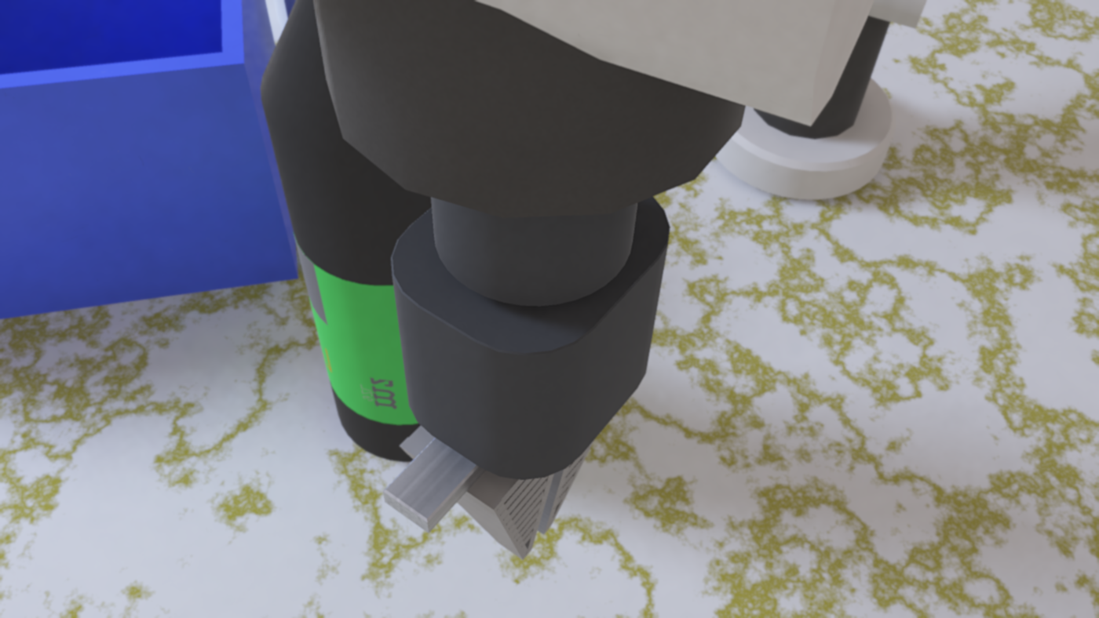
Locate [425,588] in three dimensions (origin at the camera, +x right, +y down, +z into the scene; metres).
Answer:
(-0.064, 0.144, 0.521)

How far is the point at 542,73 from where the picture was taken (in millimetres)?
141

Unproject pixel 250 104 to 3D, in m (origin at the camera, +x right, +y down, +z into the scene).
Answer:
(-0.158, -0.108, 0.533)

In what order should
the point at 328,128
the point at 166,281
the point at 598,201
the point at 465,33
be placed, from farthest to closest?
the point at 166,281 → the point at 328,128 → the point at 598,201 → the point at 465,33

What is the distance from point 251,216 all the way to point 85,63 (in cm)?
22.1

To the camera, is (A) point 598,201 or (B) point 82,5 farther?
(B) point 82,5

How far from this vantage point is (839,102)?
0.67 meters

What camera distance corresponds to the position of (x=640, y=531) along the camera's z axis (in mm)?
545

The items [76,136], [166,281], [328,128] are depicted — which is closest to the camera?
[328,128]

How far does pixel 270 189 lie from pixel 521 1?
48.5 centimetres

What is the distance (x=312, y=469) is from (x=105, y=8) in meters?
0.35

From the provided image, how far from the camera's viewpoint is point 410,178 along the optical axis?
0.16m

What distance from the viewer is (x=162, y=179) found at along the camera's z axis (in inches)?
22.03

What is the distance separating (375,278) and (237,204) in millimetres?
185

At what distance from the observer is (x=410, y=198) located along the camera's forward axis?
16.02 inches

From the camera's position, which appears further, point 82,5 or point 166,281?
point 82,5

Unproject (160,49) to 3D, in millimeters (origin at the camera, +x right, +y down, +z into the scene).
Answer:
(-273, -183, 712)

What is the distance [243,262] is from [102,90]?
0.479 feet

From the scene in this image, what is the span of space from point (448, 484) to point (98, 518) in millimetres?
382

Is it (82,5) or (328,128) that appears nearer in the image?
(328,128)

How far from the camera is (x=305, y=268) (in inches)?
18.34

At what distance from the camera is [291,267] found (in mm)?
636

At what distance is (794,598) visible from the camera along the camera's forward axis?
0.52m
